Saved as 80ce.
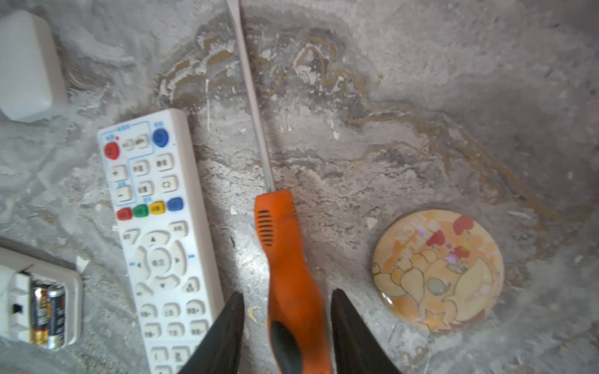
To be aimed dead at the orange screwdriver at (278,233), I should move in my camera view up.
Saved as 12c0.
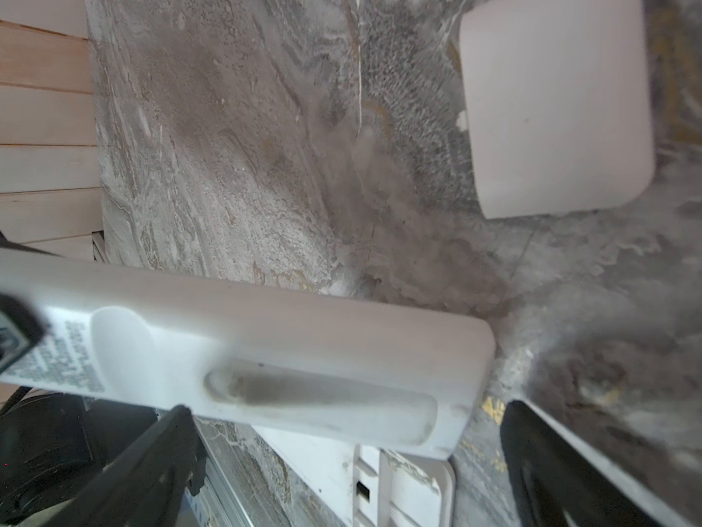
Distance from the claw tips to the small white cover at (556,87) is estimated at 0.099 m.
